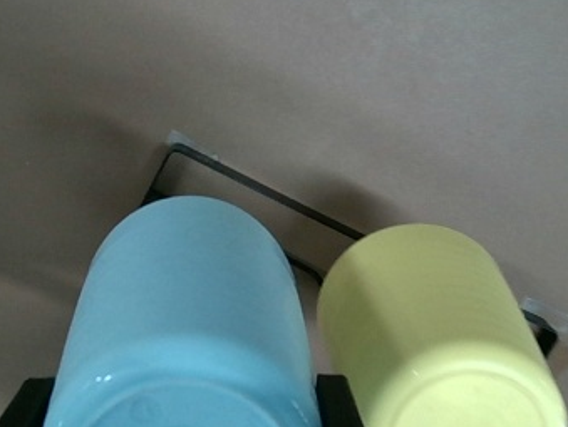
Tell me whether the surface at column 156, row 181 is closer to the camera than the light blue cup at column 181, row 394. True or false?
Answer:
False
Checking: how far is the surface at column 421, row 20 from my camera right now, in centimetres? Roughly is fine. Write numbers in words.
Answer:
Thirty-one centimetres
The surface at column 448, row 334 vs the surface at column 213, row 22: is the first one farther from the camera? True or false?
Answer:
False
